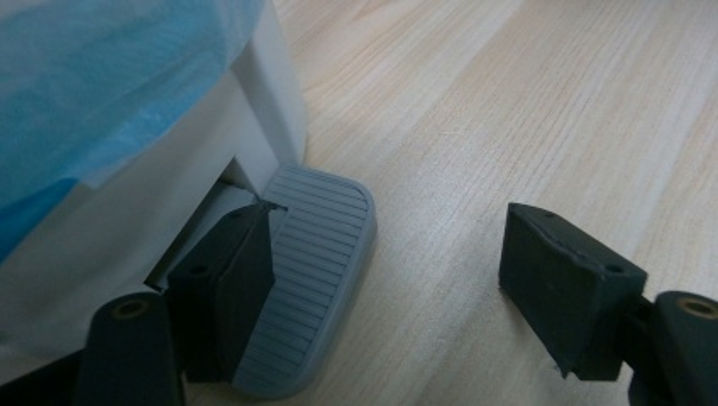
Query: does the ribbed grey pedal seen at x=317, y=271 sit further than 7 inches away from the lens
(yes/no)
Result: No.
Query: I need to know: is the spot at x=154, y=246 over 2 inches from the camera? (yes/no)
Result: Yes.
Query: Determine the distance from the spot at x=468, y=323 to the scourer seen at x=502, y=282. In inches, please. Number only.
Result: Not in this picture.
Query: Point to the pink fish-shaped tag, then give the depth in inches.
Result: Not visible.
